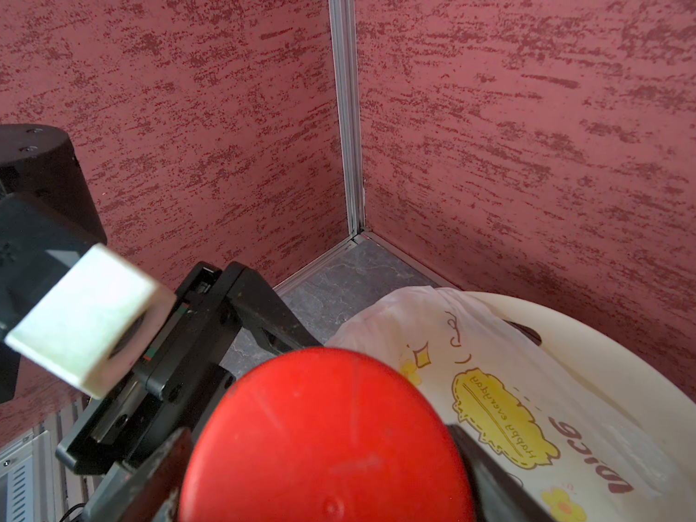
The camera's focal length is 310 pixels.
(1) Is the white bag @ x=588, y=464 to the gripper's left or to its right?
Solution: right
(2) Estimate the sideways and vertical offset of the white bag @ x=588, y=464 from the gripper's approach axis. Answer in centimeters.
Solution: right: 22.2 cm and down: 15.6 cm
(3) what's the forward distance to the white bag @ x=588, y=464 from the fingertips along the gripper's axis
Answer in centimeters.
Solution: 10.0 cm
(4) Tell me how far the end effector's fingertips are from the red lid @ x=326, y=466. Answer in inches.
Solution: 1.3 in
